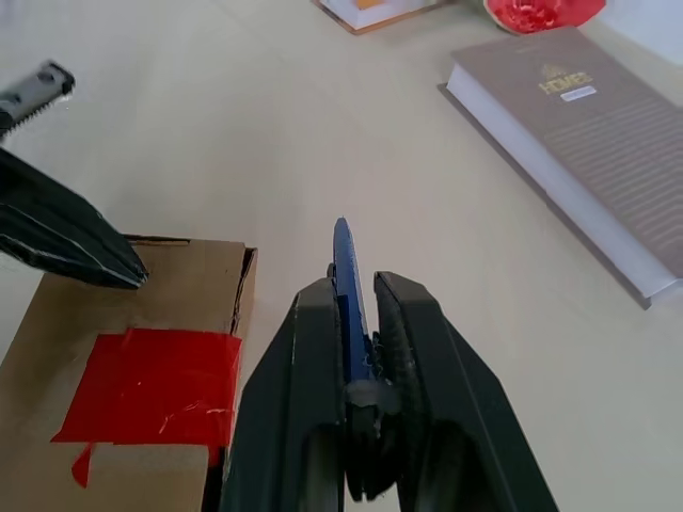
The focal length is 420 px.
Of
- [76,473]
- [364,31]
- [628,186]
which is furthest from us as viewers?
[364,31]

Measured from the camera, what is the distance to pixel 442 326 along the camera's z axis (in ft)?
0.24

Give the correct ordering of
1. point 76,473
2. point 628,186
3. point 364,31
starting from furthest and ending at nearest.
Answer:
1. point 364,31
2. point 628,186
3. point 76,473

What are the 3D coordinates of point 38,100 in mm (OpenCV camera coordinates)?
(-123, -64, 174)

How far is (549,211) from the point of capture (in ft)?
1.06

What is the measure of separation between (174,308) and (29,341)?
2.19 inches

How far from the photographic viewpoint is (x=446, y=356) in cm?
6.6

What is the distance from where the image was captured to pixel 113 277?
171mm

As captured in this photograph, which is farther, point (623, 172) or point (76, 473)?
point (623, 172)

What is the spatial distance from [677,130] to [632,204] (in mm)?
117

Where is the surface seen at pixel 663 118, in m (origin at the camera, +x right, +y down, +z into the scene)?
(0.285, -0.118, 0.361)

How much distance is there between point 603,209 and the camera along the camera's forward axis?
30.1 centimetres

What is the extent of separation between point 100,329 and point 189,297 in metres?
0.04

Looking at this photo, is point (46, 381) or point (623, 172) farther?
point (623, 172)

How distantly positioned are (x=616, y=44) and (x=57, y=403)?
61.4 centimetres

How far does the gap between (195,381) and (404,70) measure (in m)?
0.35

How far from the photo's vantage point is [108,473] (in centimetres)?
14.5

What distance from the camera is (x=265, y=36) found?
0.41m

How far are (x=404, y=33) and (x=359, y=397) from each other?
456 mm

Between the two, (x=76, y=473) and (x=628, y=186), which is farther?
(x=628, y=186)

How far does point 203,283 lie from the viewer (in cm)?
19.5

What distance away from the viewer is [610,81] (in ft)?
1.26

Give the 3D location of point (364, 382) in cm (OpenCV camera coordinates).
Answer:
(0.5, 2.1, 6.8)
